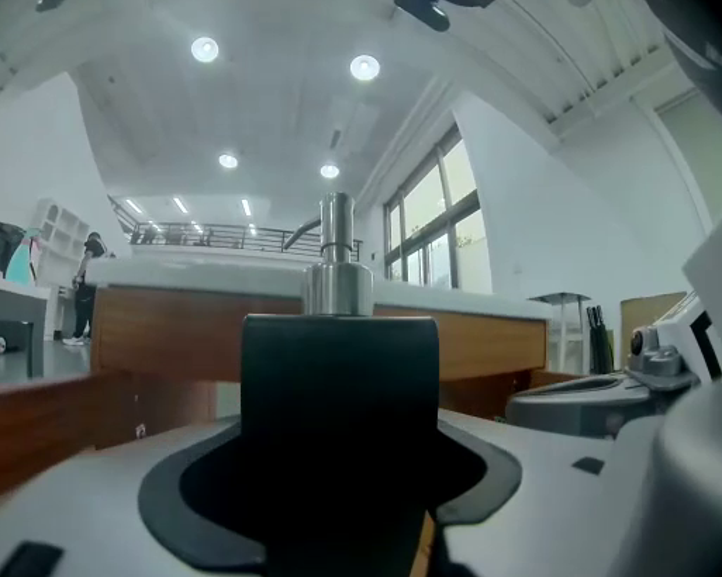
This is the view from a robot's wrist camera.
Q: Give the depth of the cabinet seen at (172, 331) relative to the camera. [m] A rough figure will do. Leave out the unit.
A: 0.13
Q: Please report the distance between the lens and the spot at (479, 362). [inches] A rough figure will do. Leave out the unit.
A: 9
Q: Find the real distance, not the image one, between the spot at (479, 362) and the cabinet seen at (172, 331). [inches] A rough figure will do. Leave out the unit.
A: 12
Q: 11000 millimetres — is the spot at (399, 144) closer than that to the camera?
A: Yes.
